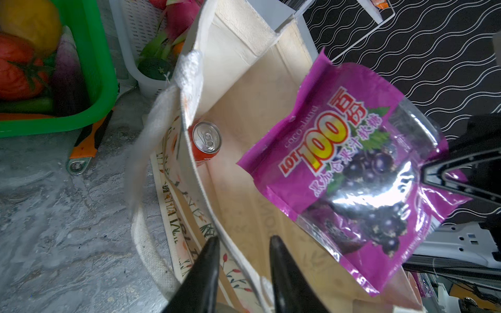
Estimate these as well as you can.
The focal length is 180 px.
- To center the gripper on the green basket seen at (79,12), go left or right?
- left
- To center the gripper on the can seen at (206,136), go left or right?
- left
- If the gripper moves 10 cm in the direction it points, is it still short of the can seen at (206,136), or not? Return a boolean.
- true
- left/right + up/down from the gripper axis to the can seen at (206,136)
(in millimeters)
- 62 mm left; 28 mm down
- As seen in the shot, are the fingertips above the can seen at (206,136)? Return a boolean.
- false
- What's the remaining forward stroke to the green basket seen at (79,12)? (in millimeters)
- 277 mm
